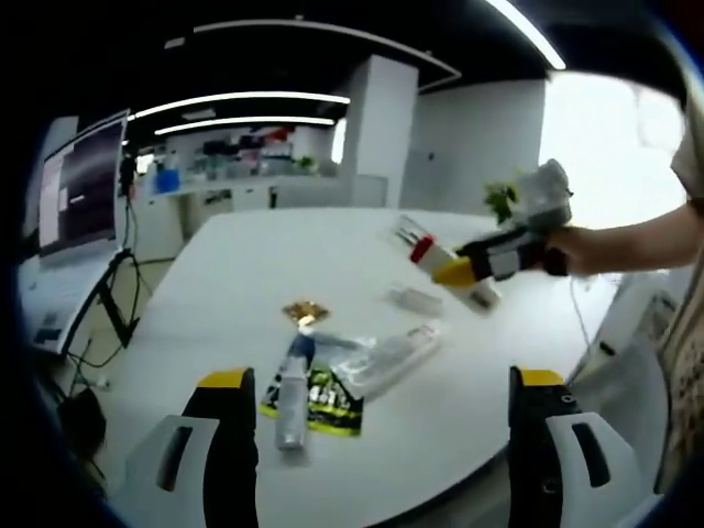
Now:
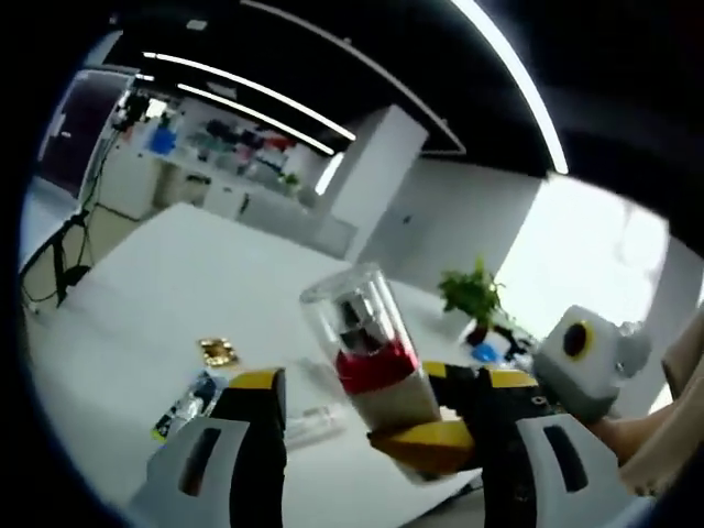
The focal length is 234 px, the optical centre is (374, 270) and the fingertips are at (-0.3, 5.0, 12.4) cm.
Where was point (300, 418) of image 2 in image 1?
[405, 339]
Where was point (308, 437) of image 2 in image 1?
[417, 355]
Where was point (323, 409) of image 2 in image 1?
[424, 327]
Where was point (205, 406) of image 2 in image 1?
[309, 361]
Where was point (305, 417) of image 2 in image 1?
[409, 337]
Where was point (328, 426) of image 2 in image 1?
[434, 341]
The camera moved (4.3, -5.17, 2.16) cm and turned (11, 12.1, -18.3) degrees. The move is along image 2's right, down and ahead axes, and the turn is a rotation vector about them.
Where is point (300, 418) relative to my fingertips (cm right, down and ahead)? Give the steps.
Same point in image 1: (405, 339)
Lens distortion: too large to triangulate
Depth ≈ 25.9 cm
Right of the camera ≈ -10.0 cm
Down from the camera ≈ 20.0 cm
Offset = (right, down, depth) - fingertips = (-10.0, 20.0, 25.9) - (-0.3, 5.0, 12.4) = (-9.7, 15.0, 13.5) cm
If I closed now, would that point be between the fingertips? no
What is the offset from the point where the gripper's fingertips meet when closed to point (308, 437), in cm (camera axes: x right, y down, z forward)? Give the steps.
Same point in image 1: (417, 355)
Lens distortion: too large to triangulate
Depth ≈ 26.1 cm
Right of the camera ≈ -9.4 cm
Down from the camera ≈ 23.6 cm
Offset = (right, down, depth) - fingertips = (-9.4, 23.6, 26.1) - (-0.3, 5.0, 12.4) = (-9.1, 18.6, 13.7) cm
If I closed now, would that point be between the fingertips? no
